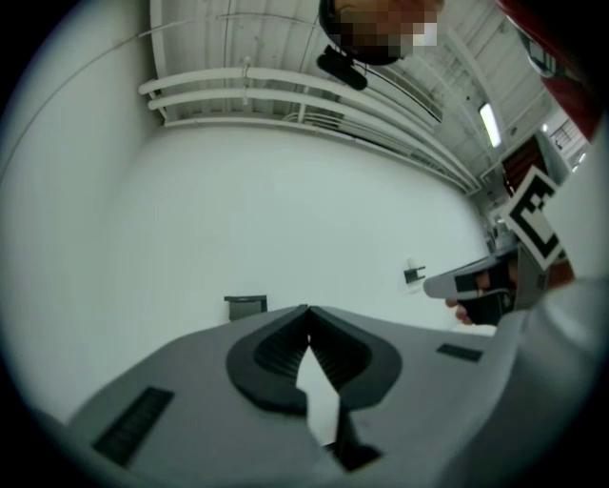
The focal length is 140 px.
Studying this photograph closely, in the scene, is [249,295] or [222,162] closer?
[249,295]

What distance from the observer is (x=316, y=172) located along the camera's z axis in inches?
41.15

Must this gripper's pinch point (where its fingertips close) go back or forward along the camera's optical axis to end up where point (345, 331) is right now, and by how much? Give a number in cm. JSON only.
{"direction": "back", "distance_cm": 3.9}

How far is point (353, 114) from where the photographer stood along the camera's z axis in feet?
3.37

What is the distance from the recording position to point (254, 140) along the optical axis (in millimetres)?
1006

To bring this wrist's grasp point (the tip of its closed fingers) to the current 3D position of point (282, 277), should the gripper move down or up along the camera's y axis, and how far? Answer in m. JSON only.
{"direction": "down", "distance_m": 0.127}

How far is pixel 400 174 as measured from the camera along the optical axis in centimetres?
141.6

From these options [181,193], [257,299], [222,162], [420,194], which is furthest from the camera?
[420,194]

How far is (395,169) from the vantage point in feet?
4.70

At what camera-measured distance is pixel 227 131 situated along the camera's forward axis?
3.205 feet

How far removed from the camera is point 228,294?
2.057ft

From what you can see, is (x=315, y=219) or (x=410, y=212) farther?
(x=410, y=212)

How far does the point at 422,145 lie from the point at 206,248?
8.111 ft

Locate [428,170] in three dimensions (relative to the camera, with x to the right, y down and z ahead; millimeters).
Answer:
(1999, -1176, 1726)

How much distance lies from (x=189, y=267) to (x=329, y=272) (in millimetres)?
755

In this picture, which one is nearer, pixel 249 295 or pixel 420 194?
pixel 249 295

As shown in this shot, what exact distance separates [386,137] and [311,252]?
1713mm

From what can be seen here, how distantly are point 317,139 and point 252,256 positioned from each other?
4.091 ft

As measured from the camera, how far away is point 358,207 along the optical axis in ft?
3.38

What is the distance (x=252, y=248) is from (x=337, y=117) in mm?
1486

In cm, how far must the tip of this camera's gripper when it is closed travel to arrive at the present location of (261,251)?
67.5

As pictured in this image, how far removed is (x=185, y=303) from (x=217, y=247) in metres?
0.33

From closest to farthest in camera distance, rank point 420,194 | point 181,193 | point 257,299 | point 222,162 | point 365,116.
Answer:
point 257,299 → point 181,193 → point 222,162 → point 365,116 → point 420,194

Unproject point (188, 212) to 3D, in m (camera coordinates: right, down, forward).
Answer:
(-0.679, -0.182, 0.698)

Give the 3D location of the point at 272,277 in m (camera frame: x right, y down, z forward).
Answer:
(-0.163, 0.178, 0.711)

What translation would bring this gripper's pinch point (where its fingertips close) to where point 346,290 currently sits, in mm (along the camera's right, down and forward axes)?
(237, 220, 677)

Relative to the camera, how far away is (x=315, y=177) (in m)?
1.02
